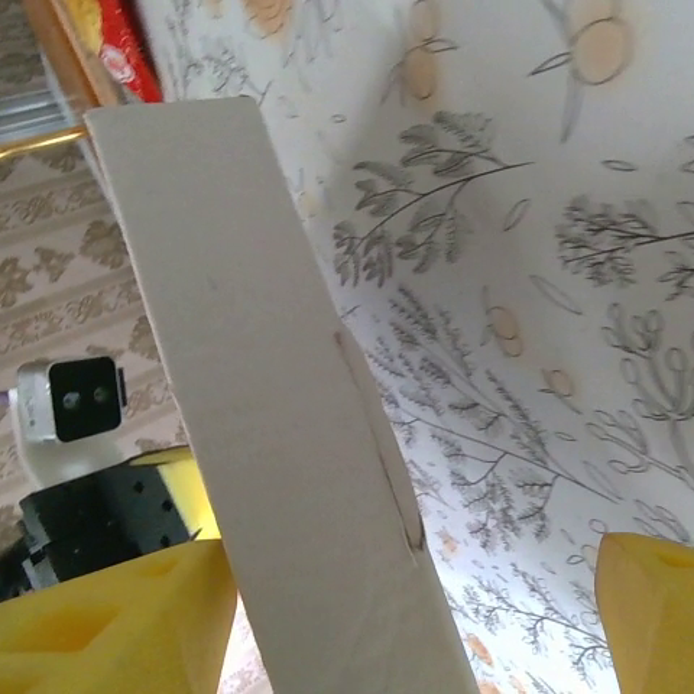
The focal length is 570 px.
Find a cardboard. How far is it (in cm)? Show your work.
Position in the image: (275, 389)
Edges: (189, 433), (368, 373)
Size in pixels = √((368 - 189)² + (433 - 373)²) = 189 px
Real size ≈ 2.9 cm
Depth = focal length · real size / size in pixels = 570 · 2.9 / 189 = 8.7 cm
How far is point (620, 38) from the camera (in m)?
0.084
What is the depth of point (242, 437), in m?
0.087
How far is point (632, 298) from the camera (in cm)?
10.3
